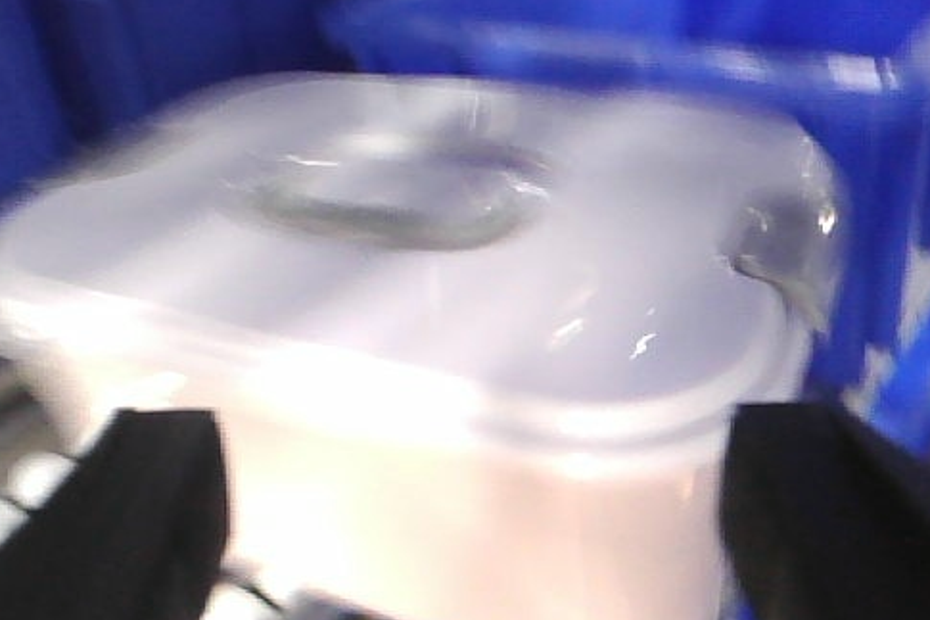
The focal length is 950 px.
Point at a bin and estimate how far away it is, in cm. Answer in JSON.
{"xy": [422, 298], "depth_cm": 29.6}
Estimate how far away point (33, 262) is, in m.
0.347
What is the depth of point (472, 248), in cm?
32.1
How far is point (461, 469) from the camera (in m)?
0.273
